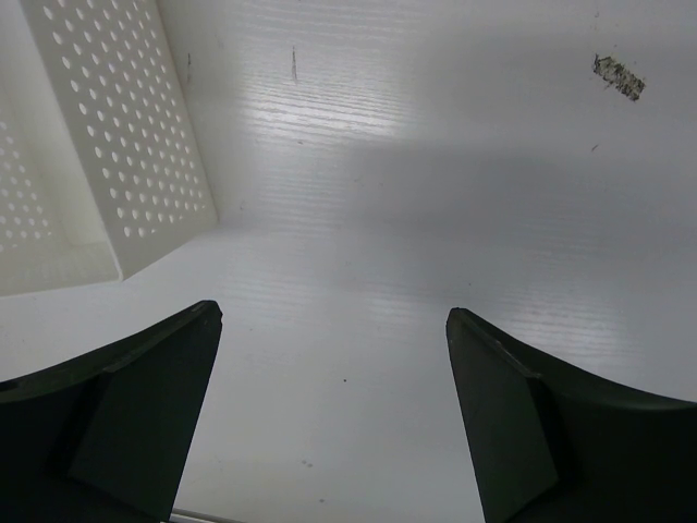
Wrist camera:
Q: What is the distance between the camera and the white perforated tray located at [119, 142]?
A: 20.0 centimeters.
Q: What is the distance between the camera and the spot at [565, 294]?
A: 26.7 centimeters.
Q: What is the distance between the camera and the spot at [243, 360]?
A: 32.0 centimeters.
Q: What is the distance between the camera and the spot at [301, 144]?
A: 25.8 centimeters.
